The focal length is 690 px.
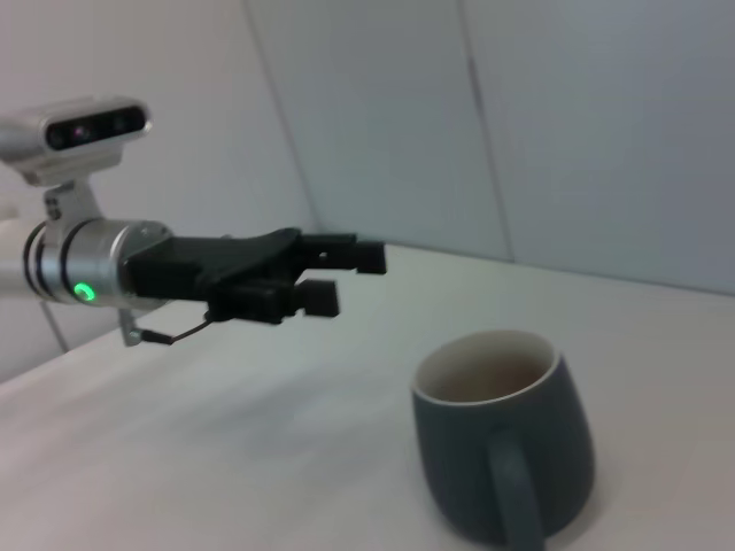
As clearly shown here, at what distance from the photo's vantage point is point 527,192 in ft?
2.15

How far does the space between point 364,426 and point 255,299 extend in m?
0.18

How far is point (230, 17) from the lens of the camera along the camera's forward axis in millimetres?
912

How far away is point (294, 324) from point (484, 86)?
0.31 metres

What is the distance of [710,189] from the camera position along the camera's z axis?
20.27 inches

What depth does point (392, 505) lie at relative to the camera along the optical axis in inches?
16.68

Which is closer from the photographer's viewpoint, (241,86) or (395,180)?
(395,180)

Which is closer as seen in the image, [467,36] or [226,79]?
[467,36]

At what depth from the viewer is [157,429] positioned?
60.1 centimetres

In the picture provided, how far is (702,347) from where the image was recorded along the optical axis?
48.9cm

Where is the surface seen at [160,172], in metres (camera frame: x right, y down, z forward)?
(-0.275, -0.134, 0.895)

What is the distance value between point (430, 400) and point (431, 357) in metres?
0.05

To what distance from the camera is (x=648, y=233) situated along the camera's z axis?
0.57m

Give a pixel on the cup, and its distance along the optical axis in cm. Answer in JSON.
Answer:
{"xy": [505, 448], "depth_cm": 33.1}

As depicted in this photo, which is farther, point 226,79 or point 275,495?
point 226,79

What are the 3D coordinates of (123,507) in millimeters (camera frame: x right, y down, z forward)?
(-181, 166, 505)

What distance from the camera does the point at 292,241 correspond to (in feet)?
1.39

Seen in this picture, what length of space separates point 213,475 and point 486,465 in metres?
0.25
